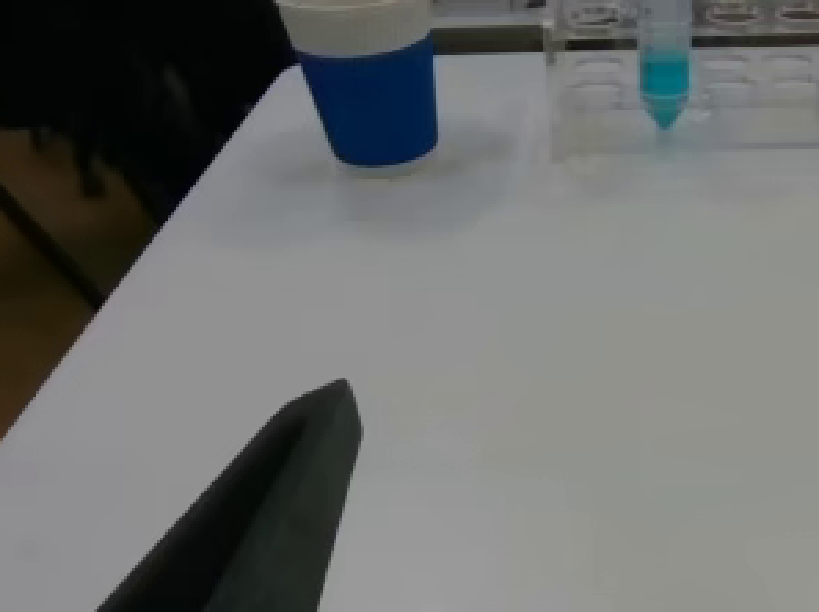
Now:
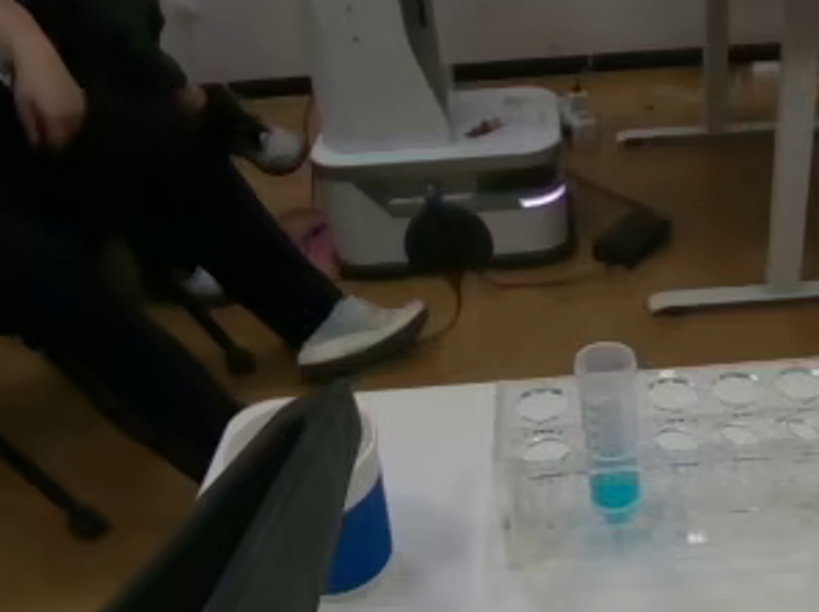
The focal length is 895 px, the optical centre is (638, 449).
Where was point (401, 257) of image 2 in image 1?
hidden
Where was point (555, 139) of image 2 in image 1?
hidden
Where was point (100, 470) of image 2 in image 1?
hidden
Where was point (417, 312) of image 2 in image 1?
hidden
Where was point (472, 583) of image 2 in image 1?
[516, 170]
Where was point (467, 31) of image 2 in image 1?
out of view
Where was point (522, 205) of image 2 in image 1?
hidden
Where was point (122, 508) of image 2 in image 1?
hidden
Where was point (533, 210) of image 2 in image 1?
hidden
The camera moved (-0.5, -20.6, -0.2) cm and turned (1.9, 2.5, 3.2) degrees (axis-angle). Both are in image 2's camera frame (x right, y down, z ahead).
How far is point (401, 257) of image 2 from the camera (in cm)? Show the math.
Same point in image 1: hidden, so can't triangulate
Estimated depth ~ 211.0 cm
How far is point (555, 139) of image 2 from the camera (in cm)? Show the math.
Same point in image 1: hidden, so can't triangulate
Estimated depth ~ 202.8 cm
